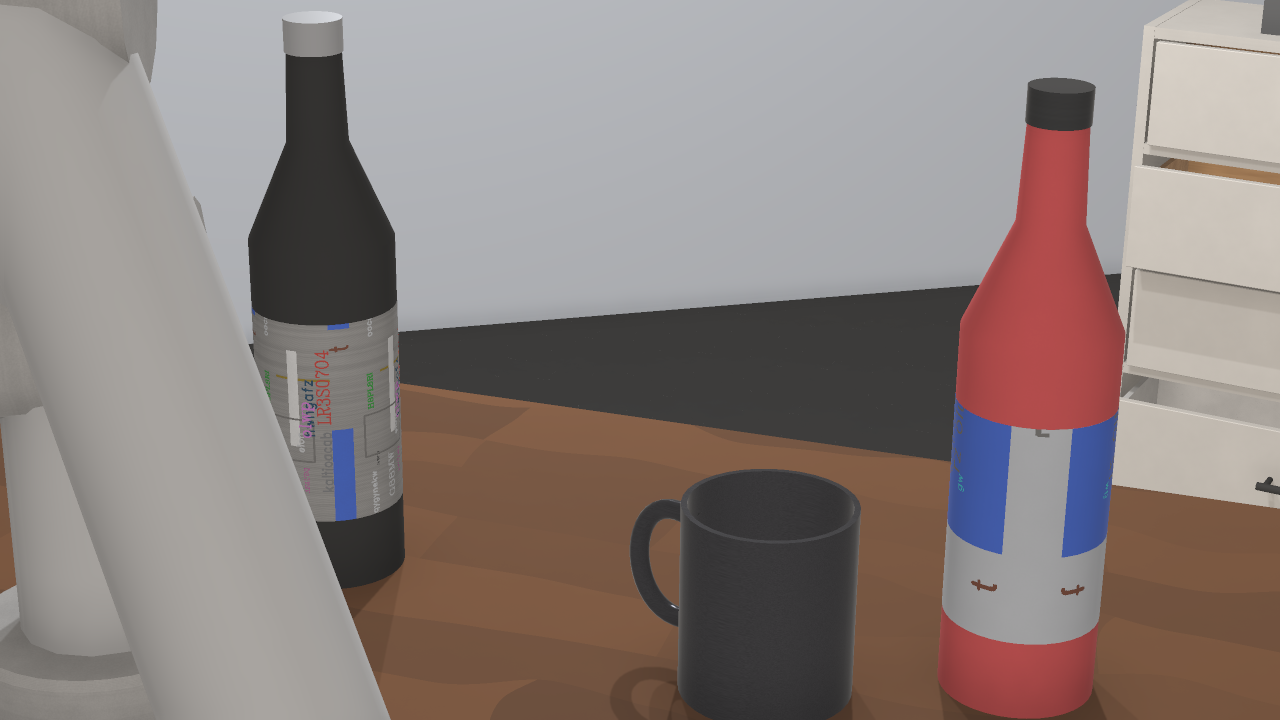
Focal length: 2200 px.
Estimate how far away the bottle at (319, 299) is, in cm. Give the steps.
Physical size: about 7.4 cm
Edges: (251, 303), (396, 296)
Size in pixels = sqrt((396 - 251)^2 + (303 - 296)^2) = 145 px
Depth = focal length * physical size / size in pixels = 2200 * 7.4 / 145 = 112.3 cm
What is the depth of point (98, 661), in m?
1.026
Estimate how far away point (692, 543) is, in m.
1.032
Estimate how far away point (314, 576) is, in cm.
78.8
